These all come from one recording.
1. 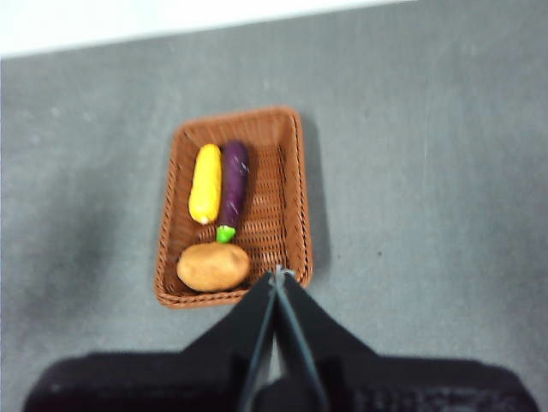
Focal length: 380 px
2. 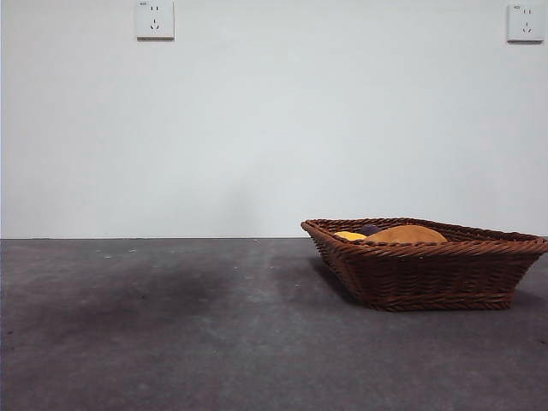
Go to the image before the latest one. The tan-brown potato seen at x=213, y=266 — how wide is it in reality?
It measures about 6.0 centimeters.
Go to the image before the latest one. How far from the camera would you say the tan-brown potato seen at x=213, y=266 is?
It's 46.2 centimeters away.
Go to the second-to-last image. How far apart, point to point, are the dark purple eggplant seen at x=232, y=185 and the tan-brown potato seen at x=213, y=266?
Roughly 12.8 centimeters.
